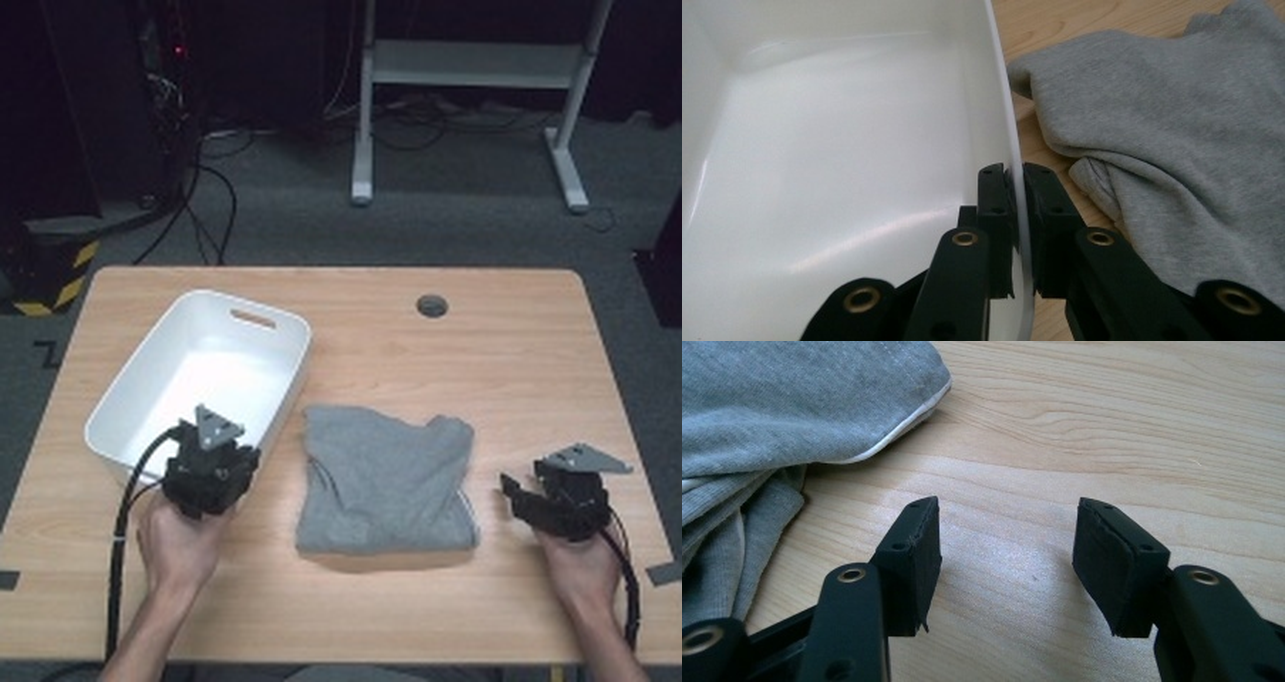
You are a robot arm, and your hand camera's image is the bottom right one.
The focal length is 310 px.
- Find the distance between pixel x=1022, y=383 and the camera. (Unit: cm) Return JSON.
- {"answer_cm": 16.6}
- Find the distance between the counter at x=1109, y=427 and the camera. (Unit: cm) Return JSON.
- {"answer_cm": 14.8}
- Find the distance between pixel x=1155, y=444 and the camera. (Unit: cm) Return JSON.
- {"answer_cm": 14.2}
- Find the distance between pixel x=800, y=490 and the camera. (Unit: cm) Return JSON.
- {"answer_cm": 13.2}
